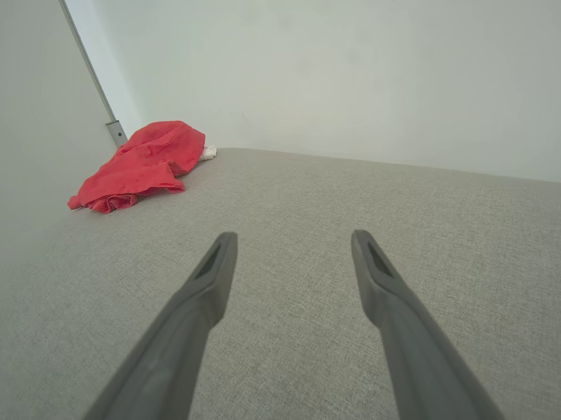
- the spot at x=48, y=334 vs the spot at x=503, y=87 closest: spot at x=48, y=334
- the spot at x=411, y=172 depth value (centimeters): 34.1
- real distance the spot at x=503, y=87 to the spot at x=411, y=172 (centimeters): 23.6
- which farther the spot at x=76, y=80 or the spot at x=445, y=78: spot at x=76, y=80
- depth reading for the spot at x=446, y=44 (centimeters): 43.5
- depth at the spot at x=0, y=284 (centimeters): 34.8
